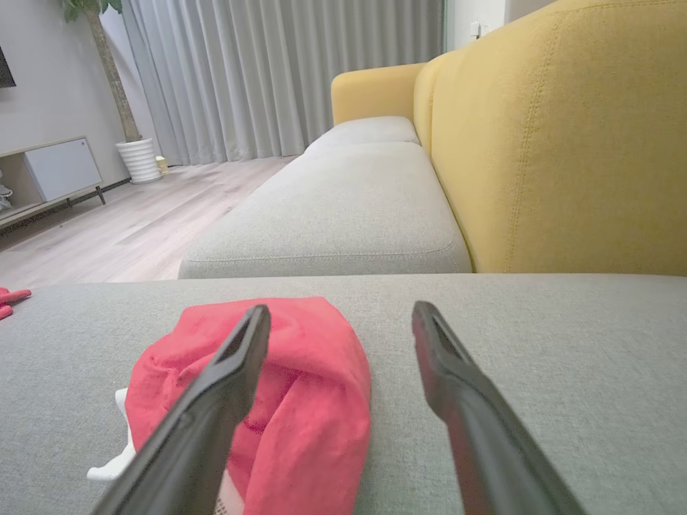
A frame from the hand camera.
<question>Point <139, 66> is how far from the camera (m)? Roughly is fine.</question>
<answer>I'd say 3.7 m.</answer>
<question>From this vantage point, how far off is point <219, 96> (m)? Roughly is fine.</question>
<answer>It's roughly 3.7 m from the lens.</answer>
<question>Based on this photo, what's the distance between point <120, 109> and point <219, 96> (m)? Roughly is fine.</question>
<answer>Looks like 1.0 m.</answer>
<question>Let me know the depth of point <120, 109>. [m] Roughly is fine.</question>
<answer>3.1 m.</answer>
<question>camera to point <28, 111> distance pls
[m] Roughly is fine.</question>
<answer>2.5 m, roughly.</answer>
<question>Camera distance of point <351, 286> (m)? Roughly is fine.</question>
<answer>Roughly 0.4 m.</answer>
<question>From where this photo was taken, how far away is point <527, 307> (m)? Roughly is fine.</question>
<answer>Somewhere near 0.4 m.</answer>
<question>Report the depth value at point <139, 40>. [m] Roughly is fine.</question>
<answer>That's 3.6 m.</answer>
